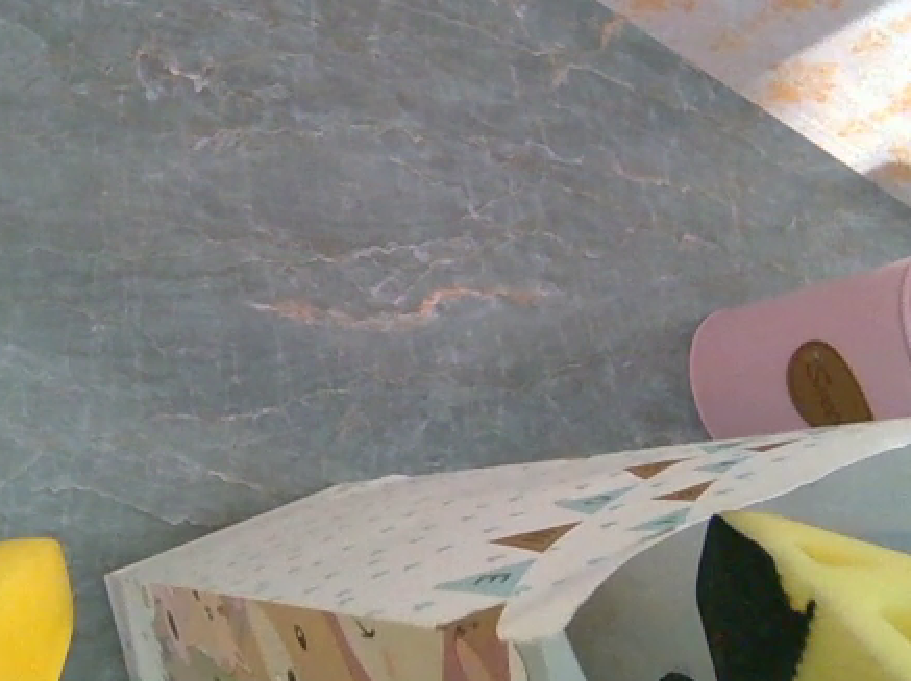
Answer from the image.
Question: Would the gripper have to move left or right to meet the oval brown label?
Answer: Right

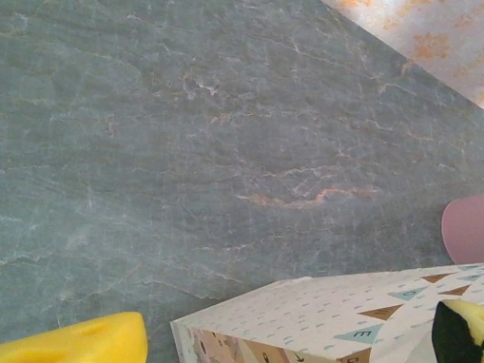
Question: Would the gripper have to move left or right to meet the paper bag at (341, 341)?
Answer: Right

